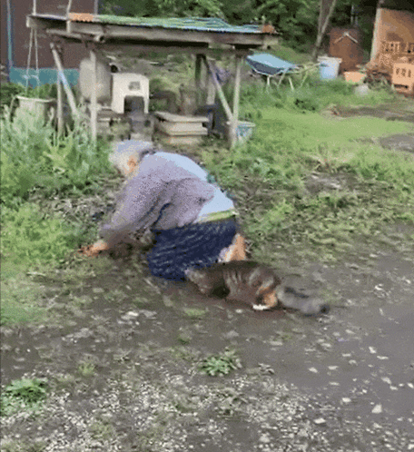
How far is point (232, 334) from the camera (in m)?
5.301
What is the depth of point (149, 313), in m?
5.594
